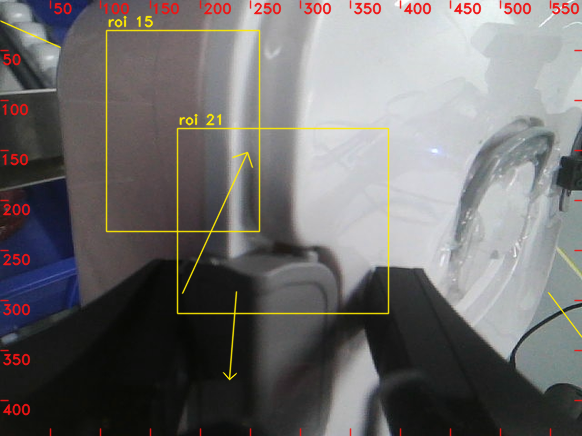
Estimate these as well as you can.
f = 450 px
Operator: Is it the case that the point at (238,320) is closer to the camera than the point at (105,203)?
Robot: yes
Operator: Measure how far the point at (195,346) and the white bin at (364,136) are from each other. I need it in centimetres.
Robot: 5.9
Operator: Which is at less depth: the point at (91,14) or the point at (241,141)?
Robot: point at (241,141)
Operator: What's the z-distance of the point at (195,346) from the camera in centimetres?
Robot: 9.4
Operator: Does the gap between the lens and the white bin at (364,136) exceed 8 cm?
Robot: yes
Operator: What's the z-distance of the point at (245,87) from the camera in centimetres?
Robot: 8.6
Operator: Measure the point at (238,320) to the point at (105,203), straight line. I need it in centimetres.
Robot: 5.0
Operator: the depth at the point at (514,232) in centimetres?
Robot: 22.1
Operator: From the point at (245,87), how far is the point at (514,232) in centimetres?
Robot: 18.6
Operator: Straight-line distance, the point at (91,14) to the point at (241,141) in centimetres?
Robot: 5.7
